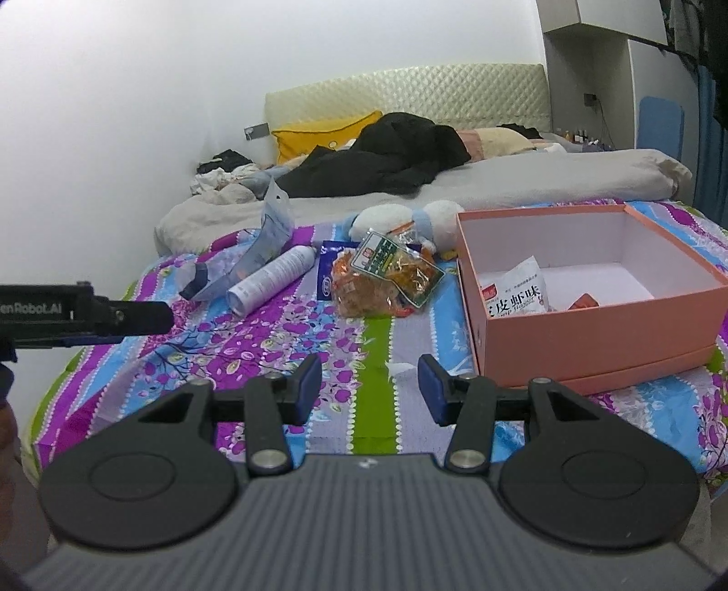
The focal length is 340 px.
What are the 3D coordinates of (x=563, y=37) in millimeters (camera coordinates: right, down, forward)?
(1270, -1586, 1485)

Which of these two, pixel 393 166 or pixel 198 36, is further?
pixel 198 36

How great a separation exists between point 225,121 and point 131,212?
1083 millimetres

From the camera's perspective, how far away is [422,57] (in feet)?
5.753

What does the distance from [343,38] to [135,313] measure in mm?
2214

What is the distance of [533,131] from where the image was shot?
1.381m

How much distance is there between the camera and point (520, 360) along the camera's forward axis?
290 mm

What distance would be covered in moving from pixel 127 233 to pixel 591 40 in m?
2.853

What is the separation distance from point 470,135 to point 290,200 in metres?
0.798

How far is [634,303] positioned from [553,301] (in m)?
0.231

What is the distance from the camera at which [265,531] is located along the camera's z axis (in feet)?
0.125

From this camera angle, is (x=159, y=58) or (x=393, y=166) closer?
(x=393, y=166)

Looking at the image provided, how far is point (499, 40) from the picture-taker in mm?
1643

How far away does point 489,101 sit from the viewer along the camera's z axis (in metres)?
1.778

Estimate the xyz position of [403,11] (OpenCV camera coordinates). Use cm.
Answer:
(22.1, -169.5, 161.1)

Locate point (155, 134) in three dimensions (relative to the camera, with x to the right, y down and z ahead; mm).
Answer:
(-1133, -781, 1417)

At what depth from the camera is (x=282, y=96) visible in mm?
1866

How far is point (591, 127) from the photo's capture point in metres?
1.774

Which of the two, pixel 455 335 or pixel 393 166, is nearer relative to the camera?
pixel 455 335

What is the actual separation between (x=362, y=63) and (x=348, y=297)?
1.871 meters

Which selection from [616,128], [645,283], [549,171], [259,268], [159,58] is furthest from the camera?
[616,128]

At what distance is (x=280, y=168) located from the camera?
1.254 metres

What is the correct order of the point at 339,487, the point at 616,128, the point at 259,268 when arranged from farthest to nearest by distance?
the point at 616,128 > the point at 259,268 > the point at 339,487
